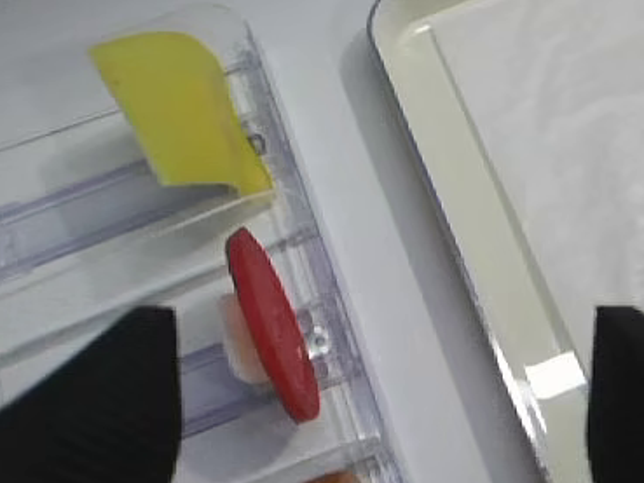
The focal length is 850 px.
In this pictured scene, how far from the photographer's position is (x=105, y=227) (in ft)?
1.458

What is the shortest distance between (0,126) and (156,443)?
1.330ft

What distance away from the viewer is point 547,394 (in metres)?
0.369

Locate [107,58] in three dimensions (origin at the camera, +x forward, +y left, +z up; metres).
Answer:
(0.377, 0.094, 0.080)

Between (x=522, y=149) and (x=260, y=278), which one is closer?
(x=260, y=278)

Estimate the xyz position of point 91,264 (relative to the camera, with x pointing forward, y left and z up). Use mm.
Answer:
(440, 114, -11)

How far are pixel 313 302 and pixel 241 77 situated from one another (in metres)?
0.131

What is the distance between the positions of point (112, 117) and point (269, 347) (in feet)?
0.641

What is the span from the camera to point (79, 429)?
0.089 m

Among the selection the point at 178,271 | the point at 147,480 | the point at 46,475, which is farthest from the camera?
the point at 178,271

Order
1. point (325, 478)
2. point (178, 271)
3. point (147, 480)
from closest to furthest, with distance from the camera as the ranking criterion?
point (147, 480) → point (325, 478) → point (178, 271)

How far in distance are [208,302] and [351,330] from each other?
73mm

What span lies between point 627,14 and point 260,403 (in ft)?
0.852

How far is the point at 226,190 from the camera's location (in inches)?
17.12

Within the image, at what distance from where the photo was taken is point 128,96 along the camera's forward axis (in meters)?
0.367

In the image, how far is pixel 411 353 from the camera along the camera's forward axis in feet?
1.283

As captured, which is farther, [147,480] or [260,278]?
[260,278]

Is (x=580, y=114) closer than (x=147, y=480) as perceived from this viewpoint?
No

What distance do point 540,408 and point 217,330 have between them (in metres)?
0.152

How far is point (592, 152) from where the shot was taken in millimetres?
396

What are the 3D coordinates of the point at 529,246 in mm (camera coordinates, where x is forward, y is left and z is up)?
(389, -95, -3)

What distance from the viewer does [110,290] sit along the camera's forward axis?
17.04 inches

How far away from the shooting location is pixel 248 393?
40.2cm
